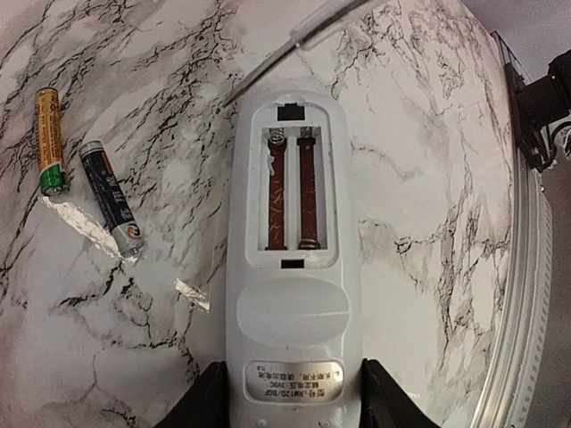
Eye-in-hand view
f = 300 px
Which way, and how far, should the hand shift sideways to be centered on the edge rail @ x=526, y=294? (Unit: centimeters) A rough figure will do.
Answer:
From here, 22 cm to the right.
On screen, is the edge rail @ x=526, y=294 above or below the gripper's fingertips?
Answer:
In the 2D image, the edge rail @ x=526, y=294 is above the gripper's fingertips.
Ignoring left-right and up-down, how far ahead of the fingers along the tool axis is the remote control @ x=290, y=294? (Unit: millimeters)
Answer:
Around 6 mm forward.
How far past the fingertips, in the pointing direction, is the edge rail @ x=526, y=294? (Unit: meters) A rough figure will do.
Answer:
0.11 m along the approach axis.
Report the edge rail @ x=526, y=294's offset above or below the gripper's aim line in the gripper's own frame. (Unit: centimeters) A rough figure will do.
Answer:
Go 7 cm down.
